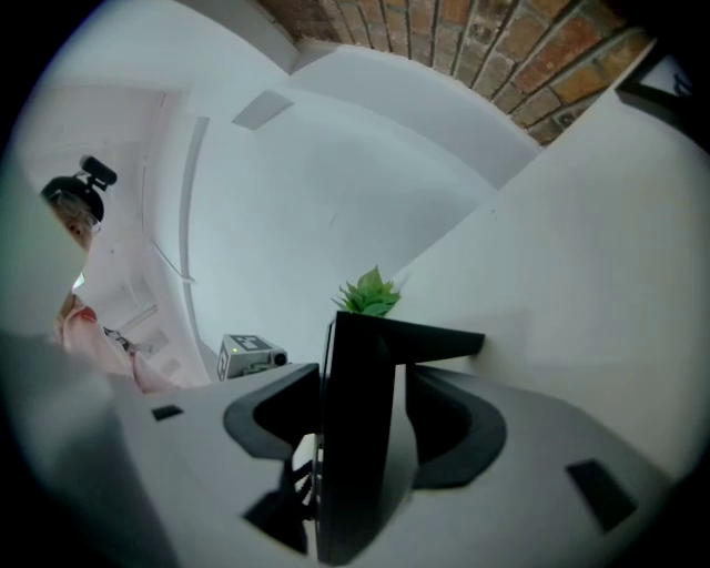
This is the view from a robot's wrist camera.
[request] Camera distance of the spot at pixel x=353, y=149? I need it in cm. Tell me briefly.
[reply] The spot at pixel x=353, y=149 is at a depth of 53 centimeters.
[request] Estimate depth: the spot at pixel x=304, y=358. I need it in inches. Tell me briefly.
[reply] The distance between the lens and the spot at pixel x=304, y=358 is 42 inches.
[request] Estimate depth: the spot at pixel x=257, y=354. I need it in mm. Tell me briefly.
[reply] Measured from the camera, the spot at pixel x=257, y=354 is 192 millimeters away.
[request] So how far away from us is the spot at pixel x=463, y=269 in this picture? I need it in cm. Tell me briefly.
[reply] The spot at pixel x=463, y=269 is at a depth of 19 centimeters.
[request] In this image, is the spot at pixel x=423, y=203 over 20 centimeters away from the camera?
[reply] Yes.
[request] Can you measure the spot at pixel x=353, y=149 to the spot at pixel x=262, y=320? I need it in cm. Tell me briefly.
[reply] The distance from the spot at pixel x=353, y=149 to the spot at pixel x=262, y=320 is 111 centimeters.
